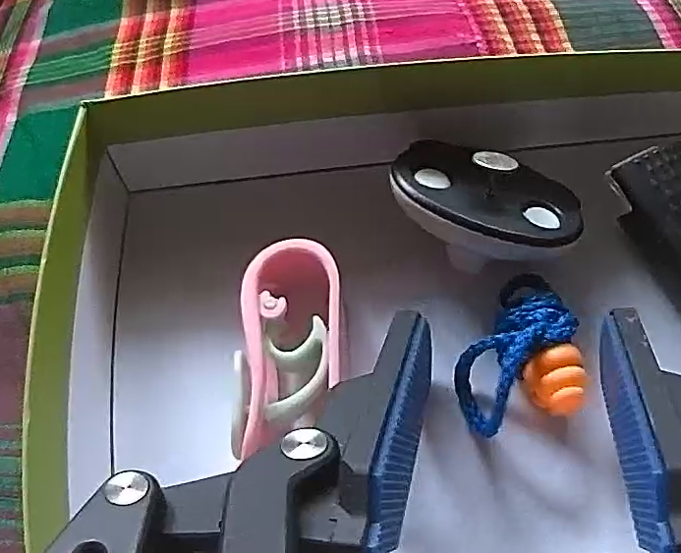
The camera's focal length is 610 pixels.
What's the 3D distance the spot at pixel x=516, y=138 to the spot at pixel x=300, y=104?
Options: 0.058 meters | 0.110 meters | 0.211 meters | 0.402 meters
0.058 meters
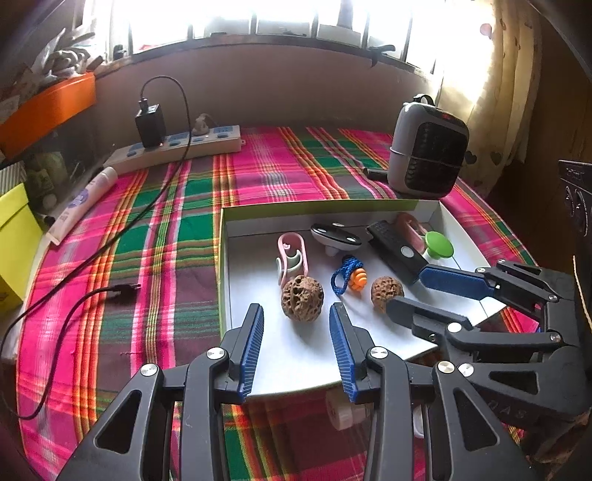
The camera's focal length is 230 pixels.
What's the 3D distance the spot at pixel x=214, y=199 to the spot at pixel x=346, y=401?
Options: 0.591 meters | 0.234 meters | 0.939 meters | 0.372 meters
0.234 meters
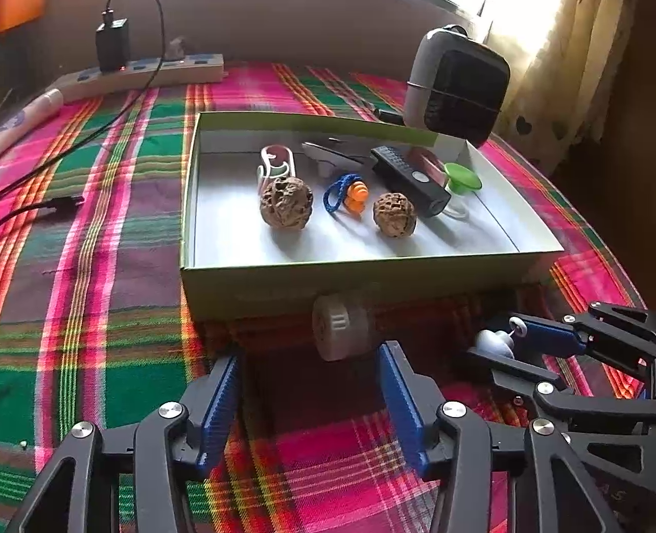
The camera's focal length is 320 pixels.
What's the 3D distance the spot at pixel x=492, y=327 to the spot at pixel x=84, y=62?
Options: 0.649 meters | 0.315 meters | 0.452 meters
0.649 meters
